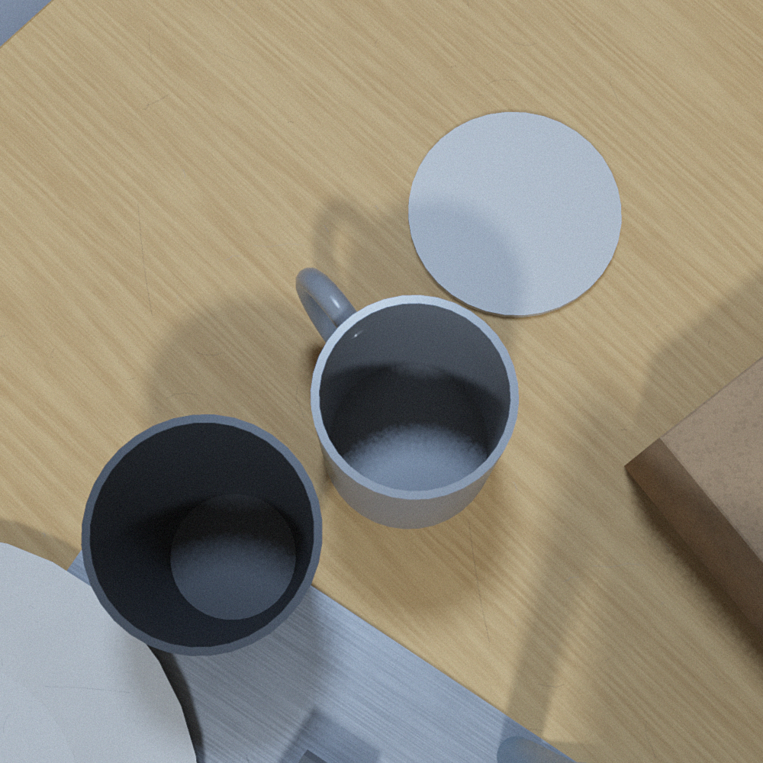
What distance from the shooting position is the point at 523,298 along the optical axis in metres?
0.606

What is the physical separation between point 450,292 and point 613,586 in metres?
0.147

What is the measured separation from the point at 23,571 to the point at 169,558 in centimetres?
6.1

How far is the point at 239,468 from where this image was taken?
54.3 cm

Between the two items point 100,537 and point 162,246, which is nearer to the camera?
point 100,537

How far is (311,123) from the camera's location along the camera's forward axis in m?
0.627

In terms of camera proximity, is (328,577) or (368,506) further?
(328,577)

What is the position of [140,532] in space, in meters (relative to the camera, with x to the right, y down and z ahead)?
(-0.095, 0.060, 0.535)

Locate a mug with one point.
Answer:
(407, 402)

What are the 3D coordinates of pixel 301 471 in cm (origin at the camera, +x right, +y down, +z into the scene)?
(-2.9, 3.2, 48.2)

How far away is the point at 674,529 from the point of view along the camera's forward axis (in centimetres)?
58.9

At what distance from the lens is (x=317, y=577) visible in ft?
1.917

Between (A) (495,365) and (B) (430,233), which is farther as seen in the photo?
(B) (430,233)

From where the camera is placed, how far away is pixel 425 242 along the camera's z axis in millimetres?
611

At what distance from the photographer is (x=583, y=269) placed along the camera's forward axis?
0.608 m

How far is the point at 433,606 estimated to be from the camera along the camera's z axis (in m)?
0.582

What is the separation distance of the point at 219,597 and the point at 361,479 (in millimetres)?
124

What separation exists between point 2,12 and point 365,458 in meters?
1.125
